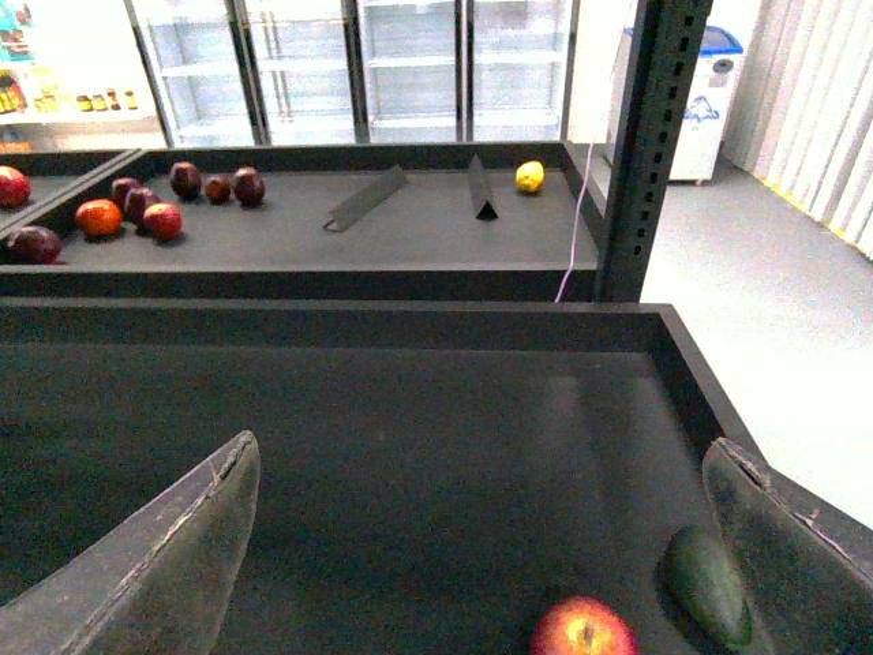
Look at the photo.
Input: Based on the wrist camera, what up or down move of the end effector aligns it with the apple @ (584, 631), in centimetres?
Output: 33.0 centimeters down
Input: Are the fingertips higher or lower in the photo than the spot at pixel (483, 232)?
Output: lower
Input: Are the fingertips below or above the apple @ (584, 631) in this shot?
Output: above
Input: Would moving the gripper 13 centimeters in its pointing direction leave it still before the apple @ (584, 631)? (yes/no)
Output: yes
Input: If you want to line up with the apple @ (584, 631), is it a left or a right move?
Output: right
